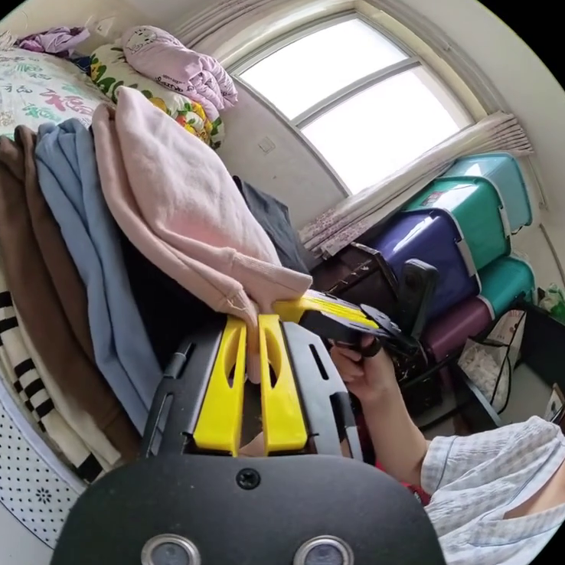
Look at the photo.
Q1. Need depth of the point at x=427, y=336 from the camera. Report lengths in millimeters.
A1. About 803 millimeters.

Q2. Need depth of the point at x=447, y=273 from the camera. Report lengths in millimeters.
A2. About 726 millimeters.

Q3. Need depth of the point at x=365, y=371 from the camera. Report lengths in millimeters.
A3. About 213 millimeters.

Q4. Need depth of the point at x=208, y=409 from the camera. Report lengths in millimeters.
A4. About 62 millimeters.

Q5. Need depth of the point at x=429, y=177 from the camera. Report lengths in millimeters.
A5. About 961 millimeters.

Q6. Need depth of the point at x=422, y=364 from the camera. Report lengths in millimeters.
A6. About 755 millimeters.

